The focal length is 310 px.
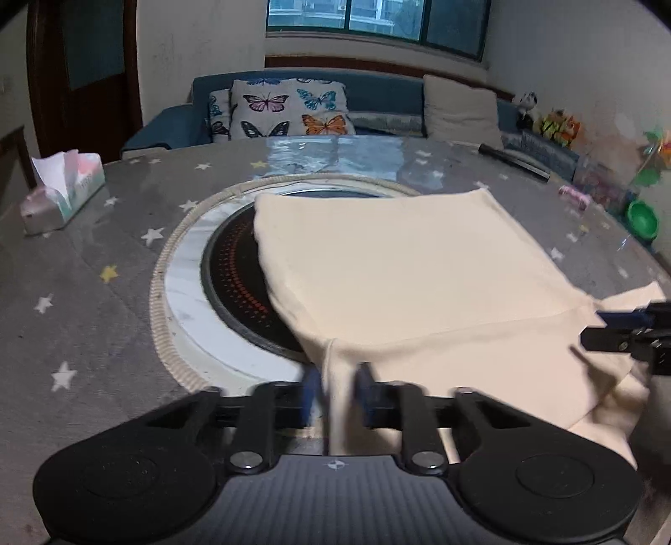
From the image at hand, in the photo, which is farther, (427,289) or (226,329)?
(427,289)

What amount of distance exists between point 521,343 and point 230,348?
20.6 cm

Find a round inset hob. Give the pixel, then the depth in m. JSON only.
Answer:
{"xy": [235, 272], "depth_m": 0.247}

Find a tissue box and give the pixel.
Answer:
(67, 188)

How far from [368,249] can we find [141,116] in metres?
2.028

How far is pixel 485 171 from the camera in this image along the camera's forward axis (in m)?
0.484

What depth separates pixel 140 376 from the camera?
0.166 m

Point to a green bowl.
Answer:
[641, 218]

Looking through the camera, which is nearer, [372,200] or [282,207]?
[282,207]

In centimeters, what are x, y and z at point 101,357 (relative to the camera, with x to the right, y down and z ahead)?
(-16.6, 4.4, 16.9)

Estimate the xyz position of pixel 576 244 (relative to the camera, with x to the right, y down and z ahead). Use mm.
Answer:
(334, -71, 339)

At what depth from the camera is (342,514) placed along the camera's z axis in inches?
1.79

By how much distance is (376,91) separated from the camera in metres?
1.599

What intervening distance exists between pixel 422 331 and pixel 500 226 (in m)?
0.198

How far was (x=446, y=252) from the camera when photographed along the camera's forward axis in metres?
0.278

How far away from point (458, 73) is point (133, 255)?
3.077 metres

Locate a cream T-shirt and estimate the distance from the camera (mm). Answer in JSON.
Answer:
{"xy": [411, 268], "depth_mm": 258}

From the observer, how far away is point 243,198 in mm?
335

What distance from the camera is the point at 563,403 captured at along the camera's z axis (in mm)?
163

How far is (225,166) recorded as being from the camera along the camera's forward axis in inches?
15.75

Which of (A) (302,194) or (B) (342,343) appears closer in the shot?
(B) (342,343)
